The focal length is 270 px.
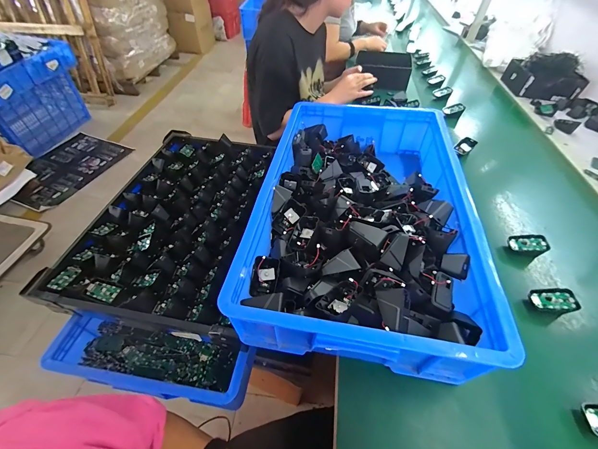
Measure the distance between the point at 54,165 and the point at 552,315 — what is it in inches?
102.98

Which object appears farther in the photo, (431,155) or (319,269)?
(431,155)

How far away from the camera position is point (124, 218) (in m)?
0.698

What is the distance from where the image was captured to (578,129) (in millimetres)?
990

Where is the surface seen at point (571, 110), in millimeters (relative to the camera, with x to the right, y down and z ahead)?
(1072, -448, 1070)

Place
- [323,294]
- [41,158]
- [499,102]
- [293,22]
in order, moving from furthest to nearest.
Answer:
[41,158], [499,102], [293,22], [323,294]

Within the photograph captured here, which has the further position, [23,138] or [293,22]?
[23,138]

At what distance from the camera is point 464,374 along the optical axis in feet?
1.361

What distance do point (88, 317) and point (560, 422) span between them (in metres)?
0.905

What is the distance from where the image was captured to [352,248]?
489 mm

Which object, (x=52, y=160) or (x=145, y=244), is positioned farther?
(x=52, y=160)

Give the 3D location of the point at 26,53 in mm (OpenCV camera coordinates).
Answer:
(-1694, -1063, 1689)

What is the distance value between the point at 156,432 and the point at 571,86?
1717 millimetres

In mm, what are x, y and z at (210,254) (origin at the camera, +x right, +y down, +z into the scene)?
(-209, 70, 642)

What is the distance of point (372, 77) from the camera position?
2.978 ft

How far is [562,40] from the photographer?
1.286 m

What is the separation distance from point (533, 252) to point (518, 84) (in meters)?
0.965

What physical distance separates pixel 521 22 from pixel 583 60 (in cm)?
46.9

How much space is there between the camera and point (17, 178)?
1.624m

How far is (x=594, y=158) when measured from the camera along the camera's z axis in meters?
0.870

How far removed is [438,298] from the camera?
1.405 feet

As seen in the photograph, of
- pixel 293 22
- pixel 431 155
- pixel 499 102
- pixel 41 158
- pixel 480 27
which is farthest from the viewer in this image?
pixel 41 158

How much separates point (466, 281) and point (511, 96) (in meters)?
1.187
